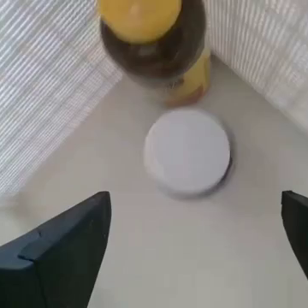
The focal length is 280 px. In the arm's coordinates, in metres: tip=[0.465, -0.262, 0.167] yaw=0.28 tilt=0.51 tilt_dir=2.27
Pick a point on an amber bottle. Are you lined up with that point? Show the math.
Amber bottle: at (155, 42)
Where the gripper would land: (223, 191)
Offset right in the image ≈ -0.031 m
Offset up in the image ≈ 0.089 m
Image right, in the arm's axes = (cos(yaw), sin(yaw)) = (cos(0.28), sin(0.28)) = (0.961, 0.276)
Image up, in the arm's axes = (-sin(yaw), cos(yaw)) = (-0.276, 0.961)
Move = offset right × image right + offset up × image up = -0.031 × (0.961, 0.276) + 0.089 × (-0.276, 0.961) = (-0.054, 0.077) m
Target = tip + move = (0.465, -0.262) + (-0.054, 0.077) = (0.411, -0.185) m
Distance to move = √((-0.054)² + 0.077²) = 0.094 m
Lined up (within 0.02 m)? 0.094 ≥ 0.02, so no
